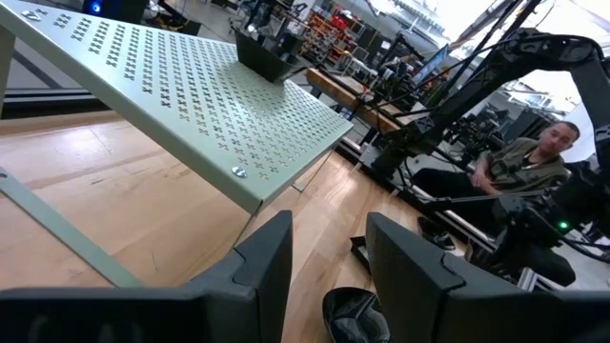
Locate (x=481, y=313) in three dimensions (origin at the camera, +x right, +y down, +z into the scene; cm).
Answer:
(2.8, 2.2, 4.9)

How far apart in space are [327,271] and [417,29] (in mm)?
3868

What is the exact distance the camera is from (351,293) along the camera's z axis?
35.0 cm

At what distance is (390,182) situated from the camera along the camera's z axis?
2.716 ft

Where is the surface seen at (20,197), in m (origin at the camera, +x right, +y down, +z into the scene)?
(-0.245, 0.020, 0.261)

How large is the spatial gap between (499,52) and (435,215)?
474 mm

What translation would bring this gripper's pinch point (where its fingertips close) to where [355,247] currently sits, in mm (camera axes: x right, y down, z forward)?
(64, 91, 359)

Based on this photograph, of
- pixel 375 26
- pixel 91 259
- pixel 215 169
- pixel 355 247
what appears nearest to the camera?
pixel 215 169

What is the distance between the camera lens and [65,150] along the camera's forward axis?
328 millimetres

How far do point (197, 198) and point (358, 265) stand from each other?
0.242 m

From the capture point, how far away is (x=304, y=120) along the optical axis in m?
0.349

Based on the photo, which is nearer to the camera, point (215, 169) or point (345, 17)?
point (215, 169)

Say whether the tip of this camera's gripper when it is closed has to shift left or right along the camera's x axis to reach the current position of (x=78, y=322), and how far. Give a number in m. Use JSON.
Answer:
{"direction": "left", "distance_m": 0.037}

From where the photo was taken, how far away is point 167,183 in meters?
0.370

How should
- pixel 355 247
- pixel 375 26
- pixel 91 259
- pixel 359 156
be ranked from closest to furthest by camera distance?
pixel 91 259, pixel 355 247, pixel 359 156, pixel 375 26

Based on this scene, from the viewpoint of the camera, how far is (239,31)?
1.239 ft

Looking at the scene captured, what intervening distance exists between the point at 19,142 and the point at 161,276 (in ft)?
0.669

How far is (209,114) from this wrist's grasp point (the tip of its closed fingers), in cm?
16.2

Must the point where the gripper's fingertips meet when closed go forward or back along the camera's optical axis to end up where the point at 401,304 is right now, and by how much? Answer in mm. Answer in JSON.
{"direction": "back", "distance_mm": 32}

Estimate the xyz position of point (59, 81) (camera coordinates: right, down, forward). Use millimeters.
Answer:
(-314, -118, 387)

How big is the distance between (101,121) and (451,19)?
3.935 metres

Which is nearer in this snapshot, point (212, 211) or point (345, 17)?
point (212, 211)

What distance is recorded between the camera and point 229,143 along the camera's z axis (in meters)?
0.211

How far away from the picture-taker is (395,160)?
0.796 metres

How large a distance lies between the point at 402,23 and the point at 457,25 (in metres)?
0.592

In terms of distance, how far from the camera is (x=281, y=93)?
394 millimetres

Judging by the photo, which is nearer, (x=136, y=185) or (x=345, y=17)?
(x=136, y=185)
